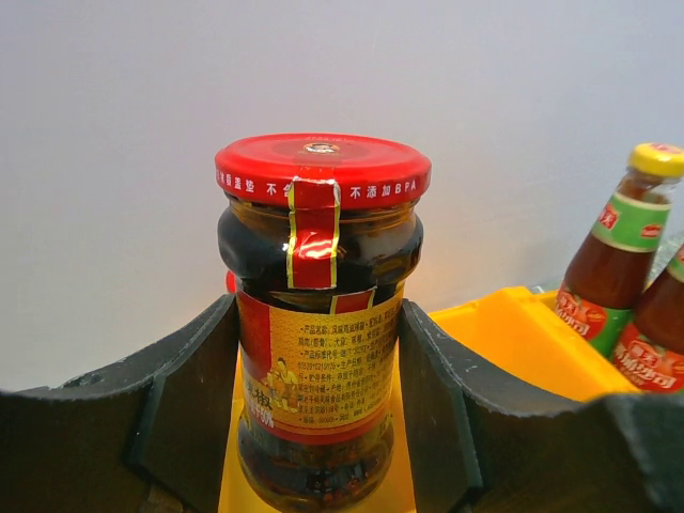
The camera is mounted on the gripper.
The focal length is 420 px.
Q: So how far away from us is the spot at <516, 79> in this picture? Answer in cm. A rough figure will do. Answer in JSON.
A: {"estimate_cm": 31}
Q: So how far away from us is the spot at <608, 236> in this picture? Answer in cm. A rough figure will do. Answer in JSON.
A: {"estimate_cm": 28}
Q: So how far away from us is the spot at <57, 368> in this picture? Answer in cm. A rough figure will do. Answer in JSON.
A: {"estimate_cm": 26}
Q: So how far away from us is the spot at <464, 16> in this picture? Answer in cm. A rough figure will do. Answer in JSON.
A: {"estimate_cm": 26}
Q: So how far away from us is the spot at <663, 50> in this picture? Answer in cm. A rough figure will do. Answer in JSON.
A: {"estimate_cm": 36}
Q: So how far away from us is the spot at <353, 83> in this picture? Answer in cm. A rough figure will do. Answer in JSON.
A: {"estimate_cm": 25}
